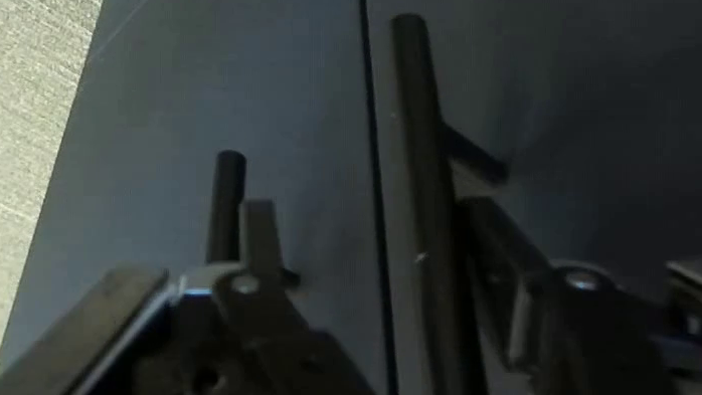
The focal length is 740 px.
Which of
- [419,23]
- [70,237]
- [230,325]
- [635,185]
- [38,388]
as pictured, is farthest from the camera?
[70,237]

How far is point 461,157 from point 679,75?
0.178ft

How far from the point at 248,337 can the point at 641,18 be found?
0.469 feet

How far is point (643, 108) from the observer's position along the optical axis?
0.605 ft

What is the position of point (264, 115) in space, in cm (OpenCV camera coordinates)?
(-3.8, -3.6, 32.1)

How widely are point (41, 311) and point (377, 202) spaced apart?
26.2cm

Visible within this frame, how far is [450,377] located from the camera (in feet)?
0.48

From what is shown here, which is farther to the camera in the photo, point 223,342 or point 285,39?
point 285,39

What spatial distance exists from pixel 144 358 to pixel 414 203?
0.268ft

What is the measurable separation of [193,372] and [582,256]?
0.324ft

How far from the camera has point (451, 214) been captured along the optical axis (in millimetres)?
170

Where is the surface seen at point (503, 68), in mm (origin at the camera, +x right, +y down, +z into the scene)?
(44, -38, 226)

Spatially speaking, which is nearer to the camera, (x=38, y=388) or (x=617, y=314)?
(x=38, y=388)

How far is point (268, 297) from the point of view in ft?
0.40

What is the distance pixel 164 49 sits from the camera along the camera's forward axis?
46.5cm

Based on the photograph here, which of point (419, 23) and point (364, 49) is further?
point (364, 49)

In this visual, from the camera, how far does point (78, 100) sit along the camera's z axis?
0.56m

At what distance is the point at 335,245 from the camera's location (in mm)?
242

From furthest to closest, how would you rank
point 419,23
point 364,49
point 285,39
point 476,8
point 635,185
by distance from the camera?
1. point 285,39
2. point 364,49
3. point 476,8
4. point 419,23
5. point 635,185

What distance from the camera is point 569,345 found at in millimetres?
109

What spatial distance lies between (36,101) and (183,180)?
0.78 metres

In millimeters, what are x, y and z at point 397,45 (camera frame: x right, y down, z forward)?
(12, -42, 205)

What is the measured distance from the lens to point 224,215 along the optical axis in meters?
0.23
